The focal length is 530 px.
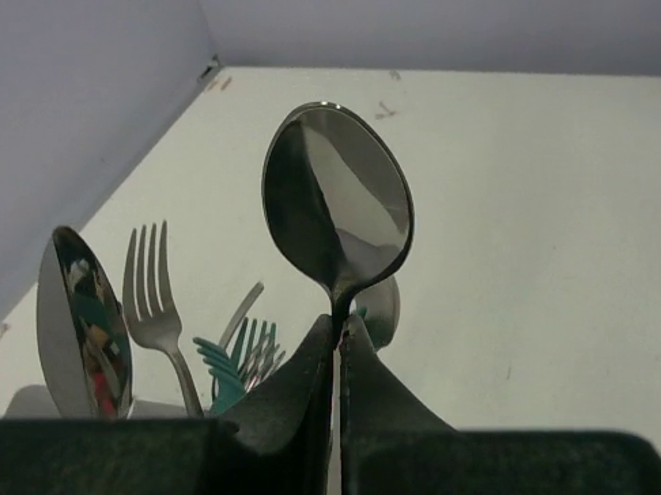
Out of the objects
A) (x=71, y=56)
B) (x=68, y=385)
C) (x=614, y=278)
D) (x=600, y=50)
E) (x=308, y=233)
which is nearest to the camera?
(x=308, y=233)

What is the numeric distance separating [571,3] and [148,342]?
58.7cm

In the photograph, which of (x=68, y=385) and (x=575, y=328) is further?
(x=575, y=328)

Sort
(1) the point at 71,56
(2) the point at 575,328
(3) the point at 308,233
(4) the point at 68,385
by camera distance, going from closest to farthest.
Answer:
(3) the point at 308,233 → (4) the point at 68,385 → (2) the point at 575,328 → (1) the point at 71,56

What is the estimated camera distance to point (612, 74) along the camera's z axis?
61.9cm

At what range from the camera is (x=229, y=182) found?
56.2cm

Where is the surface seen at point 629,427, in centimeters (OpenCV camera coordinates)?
(18.5, 11.2, 31.1)

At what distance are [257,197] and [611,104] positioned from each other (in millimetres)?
381

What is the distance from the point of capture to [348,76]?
672mm

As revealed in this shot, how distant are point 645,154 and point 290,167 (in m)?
0.47

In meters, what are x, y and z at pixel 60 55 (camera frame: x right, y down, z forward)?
(-0.270, -0.193, 0.552)

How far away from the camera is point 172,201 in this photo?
55.6 centimetres

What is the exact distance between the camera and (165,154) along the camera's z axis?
621 millimetres

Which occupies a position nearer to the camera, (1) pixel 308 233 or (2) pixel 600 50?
(1) pixel 308 233

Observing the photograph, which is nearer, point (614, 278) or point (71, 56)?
point (614, 278)

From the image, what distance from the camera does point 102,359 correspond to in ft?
0.80

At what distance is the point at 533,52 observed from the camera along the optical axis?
63.6 cm

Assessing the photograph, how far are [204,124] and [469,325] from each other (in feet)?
1.39

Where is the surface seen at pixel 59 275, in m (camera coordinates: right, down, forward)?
(-0.117, 0.012, 0.235)

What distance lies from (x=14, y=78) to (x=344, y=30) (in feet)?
1.27

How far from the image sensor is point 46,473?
1.44 inches

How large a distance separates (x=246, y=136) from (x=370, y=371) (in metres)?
0.55

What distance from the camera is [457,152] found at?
53.0 centimetres
